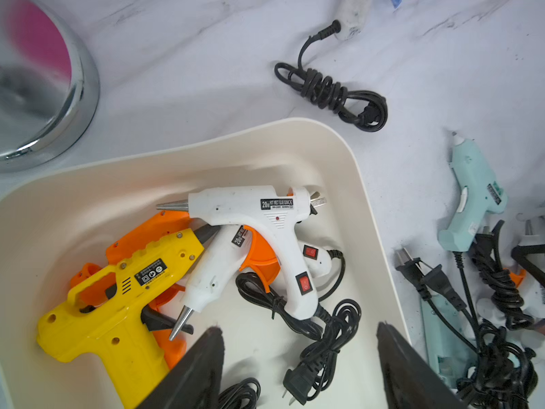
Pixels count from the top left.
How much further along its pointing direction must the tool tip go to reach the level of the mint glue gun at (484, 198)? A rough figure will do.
8 inches.
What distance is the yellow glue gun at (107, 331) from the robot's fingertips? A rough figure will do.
6 inches.
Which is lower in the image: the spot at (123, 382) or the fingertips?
The spot at (123, 382).
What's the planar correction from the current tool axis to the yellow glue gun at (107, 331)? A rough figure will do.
Left by 5 inches; down by 2 inches.
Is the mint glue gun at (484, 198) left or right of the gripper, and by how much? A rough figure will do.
Right by 9 inches.
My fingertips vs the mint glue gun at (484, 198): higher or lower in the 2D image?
Lower.
